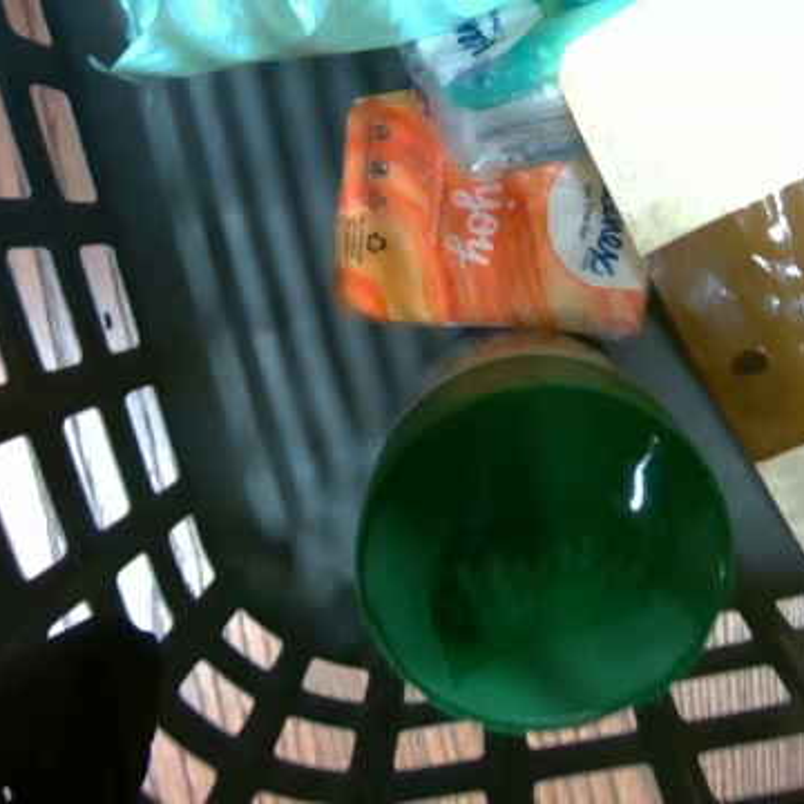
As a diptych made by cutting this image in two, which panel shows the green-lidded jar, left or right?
Right
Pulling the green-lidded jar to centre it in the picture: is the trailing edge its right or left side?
Right
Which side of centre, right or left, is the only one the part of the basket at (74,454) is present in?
Left
